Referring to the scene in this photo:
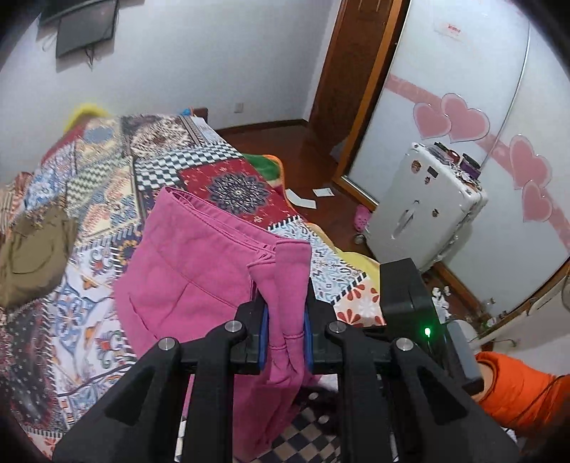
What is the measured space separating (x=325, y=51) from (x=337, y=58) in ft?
0.61

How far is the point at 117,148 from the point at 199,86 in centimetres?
121.0

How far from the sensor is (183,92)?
1.24 metres

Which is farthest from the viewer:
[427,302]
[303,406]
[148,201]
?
[148,201]

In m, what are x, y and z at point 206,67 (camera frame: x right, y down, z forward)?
(-0.586, -1.196, 1.208)

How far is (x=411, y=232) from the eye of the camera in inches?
32.40

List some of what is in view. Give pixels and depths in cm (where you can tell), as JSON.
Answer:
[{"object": "door", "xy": [341, 67], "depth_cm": 160.4}, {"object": "pants", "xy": [185, 278]}, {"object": "suitcase", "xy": [423, 210], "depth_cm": 74.0}]

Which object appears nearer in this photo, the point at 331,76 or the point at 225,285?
the point at 225,285

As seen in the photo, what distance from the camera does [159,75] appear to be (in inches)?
40.10

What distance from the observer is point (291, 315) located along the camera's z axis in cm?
9.0

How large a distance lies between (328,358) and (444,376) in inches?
1.68

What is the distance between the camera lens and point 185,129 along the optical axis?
535mm

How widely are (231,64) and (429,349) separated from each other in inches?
74.61

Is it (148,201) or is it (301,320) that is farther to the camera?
(148,201)

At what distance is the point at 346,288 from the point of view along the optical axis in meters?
0.29

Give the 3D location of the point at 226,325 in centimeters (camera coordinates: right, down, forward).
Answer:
(-2.4, 3.8, 7.8)

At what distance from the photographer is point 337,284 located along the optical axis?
298mm

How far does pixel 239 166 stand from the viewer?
461 mm
